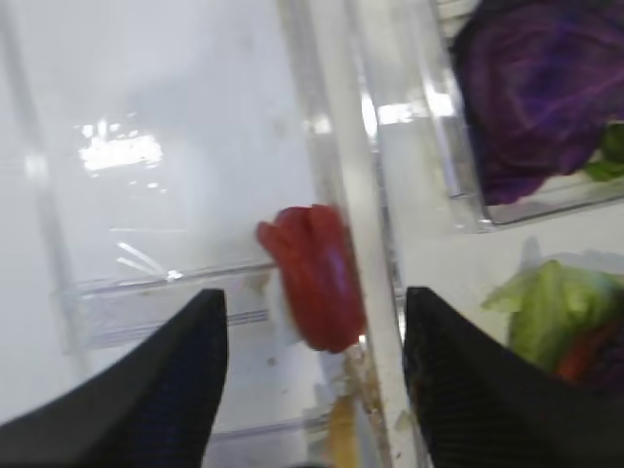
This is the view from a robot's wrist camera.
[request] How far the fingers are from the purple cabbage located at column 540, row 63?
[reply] approximately 20.7 cm
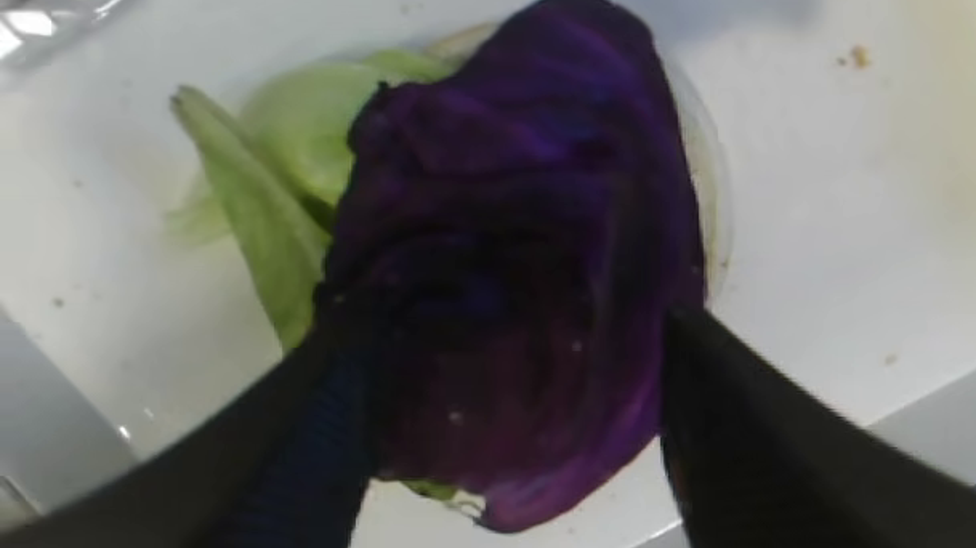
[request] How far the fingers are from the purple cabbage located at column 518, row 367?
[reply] approximately 0.4 cm
